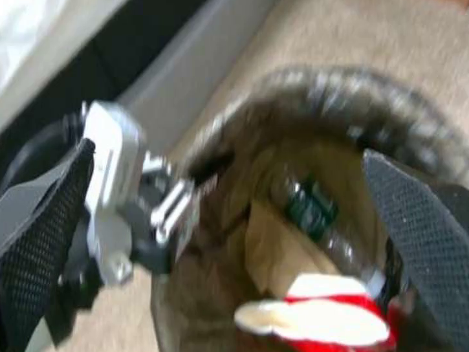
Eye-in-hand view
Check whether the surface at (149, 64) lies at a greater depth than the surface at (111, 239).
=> Yes.
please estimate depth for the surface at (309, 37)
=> 88.8 cm.
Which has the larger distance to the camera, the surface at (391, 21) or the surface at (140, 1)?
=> The surface at (391, 21).
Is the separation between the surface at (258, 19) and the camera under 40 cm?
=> No.
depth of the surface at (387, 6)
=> 86.2 cm.
